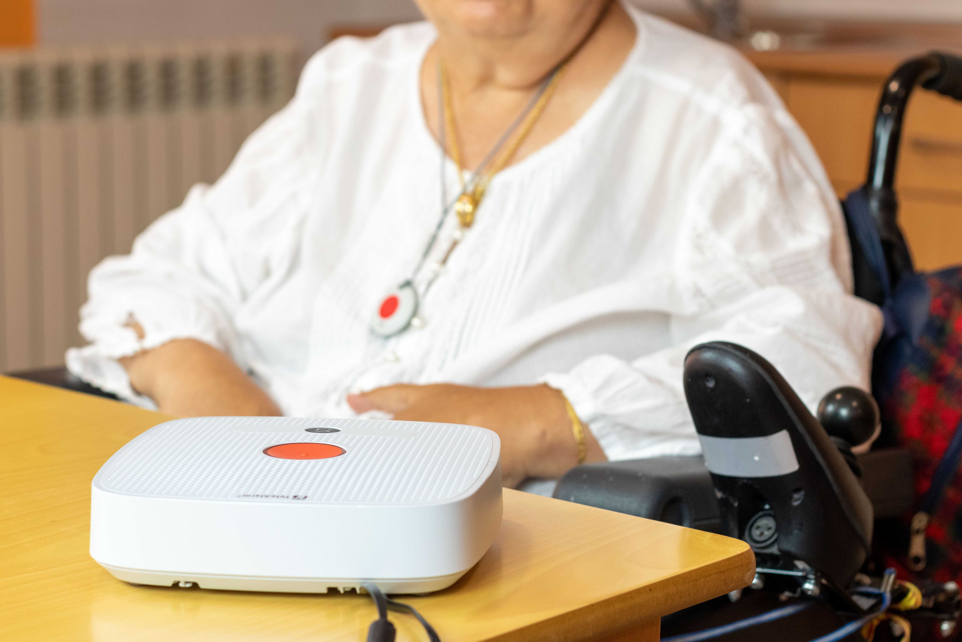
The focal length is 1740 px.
range delta the white blouse at (529, 261) minus the black joystick controller at (849, 421) = 25cm
sensor-to-gold bracelet distance = 130cm
the spot at (705, 544) vs the pendant cord at (485, 162) closest = the spot at (705, 544)
range to the spot at (68, 476) = 106cm
the spot at (580, 105) range from camera = 148cm
the spot at (20, 505) distance from viewpoint = 102cm
point-to-point distance the black joystick controller at (849, 421)–the gold bracelet at (576, 430) = 21cm
